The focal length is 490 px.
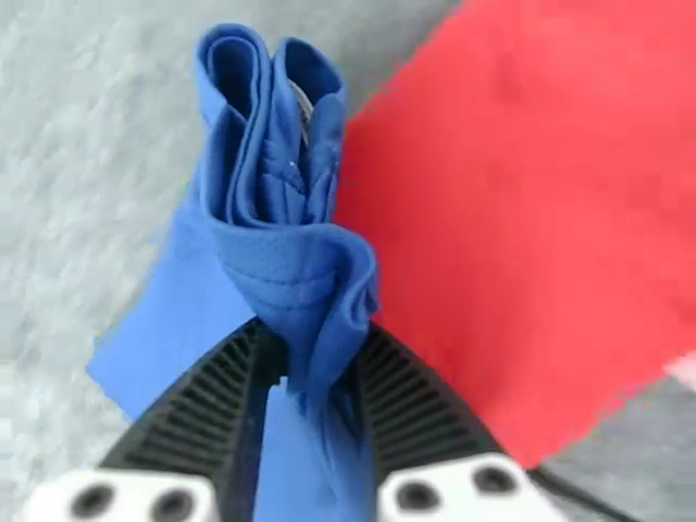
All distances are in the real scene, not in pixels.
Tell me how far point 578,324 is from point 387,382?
0.337 ft

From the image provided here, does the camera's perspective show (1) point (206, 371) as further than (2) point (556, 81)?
No

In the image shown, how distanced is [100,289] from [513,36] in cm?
22.2

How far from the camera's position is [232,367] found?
0.107 m

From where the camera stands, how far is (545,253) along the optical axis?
0.580 ft

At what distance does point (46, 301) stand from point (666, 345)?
0.286 meters

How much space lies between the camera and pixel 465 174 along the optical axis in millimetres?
184

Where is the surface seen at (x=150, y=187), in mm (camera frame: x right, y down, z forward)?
(-92, -33, 239)

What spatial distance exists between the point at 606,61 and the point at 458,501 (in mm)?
157

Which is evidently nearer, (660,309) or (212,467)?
(212,467)

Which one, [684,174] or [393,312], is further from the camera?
[393,312]

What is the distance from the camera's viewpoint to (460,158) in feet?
0.606

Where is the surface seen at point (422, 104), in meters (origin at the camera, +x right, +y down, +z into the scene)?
(0.031, -0.057, 0.189)

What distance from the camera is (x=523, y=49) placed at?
0.175 metres

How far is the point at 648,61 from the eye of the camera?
0.164 meters

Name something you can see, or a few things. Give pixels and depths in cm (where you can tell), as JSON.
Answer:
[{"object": "flat red shirt", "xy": [512, 196], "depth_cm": 18.0}, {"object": "blue shirt", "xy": [276, 219]}]

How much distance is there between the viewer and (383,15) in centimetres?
19.5

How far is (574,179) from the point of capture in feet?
0.570
